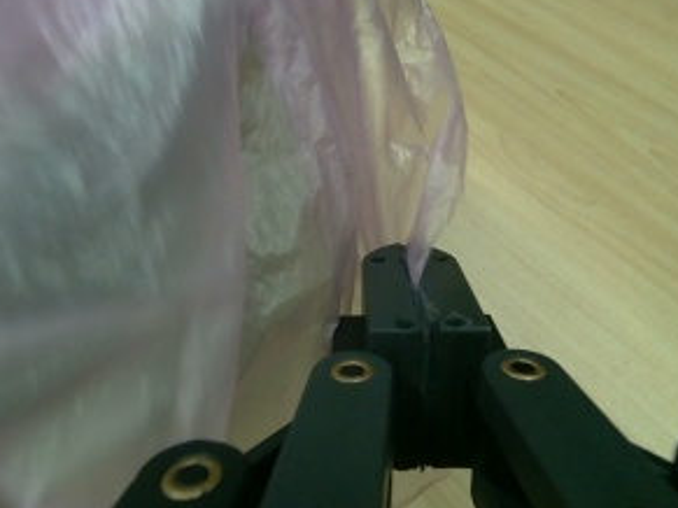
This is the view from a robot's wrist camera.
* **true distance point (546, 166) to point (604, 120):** 6.1cm.
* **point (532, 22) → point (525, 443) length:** 41.5cm.
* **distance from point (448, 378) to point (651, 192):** 27.1cm.
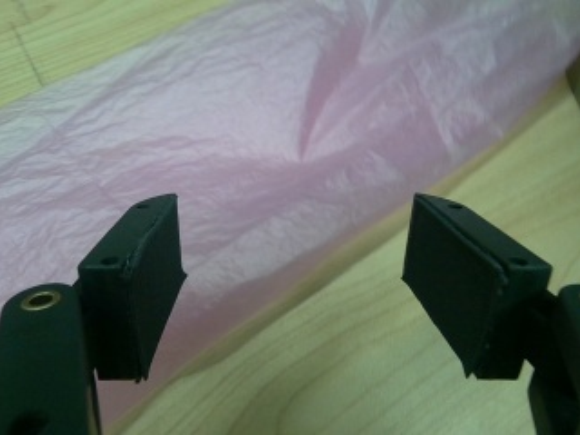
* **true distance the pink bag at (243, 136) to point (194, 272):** 6.2cm.
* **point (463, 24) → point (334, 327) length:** 17.8cm.
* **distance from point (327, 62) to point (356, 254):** 10.1cm.
